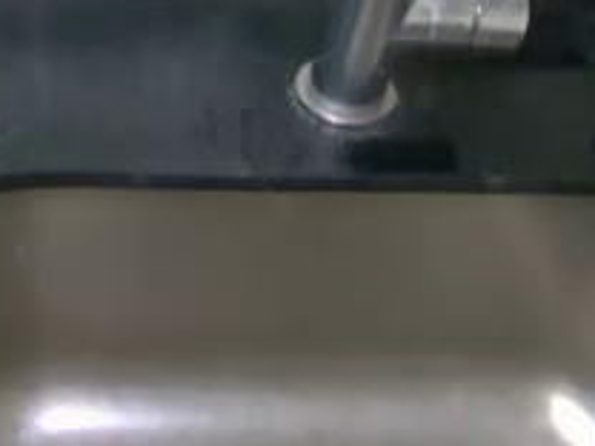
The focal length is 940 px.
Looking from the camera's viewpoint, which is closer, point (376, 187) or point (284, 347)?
point (376, 187)

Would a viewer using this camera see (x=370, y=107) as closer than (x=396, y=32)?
No

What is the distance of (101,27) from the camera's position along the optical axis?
0.465 metres

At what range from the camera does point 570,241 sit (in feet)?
1.591

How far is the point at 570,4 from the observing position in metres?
0.536

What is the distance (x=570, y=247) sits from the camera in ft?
1.603

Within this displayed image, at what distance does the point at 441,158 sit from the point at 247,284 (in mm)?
116

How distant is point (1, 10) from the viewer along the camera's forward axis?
460 mm

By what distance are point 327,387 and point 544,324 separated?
0.126m

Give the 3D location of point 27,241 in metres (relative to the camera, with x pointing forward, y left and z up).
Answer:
(0.429, 0.127, -0.009)

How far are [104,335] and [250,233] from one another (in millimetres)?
110

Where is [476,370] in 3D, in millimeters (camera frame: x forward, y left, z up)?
(562, -101, -85)

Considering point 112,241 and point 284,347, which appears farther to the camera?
point 284,347

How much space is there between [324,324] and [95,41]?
0.635 feet

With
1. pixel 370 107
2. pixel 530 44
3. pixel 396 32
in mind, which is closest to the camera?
pixel 396 32

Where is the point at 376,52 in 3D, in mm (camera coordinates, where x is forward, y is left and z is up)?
(423, -34, 76)

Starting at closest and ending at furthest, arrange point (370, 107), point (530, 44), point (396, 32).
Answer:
point (396, 32), point (370, 107), point (530, 44)

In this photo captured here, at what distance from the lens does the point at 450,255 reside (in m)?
0.481

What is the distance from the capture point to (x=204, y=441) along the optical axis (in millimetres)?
537

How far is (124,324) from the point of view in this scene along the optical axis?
1.615 feet

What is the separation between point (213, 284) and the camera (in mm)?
476

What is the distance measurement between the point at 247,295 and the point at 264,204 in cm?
7.0

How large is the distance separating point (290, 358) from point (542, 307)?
139mm
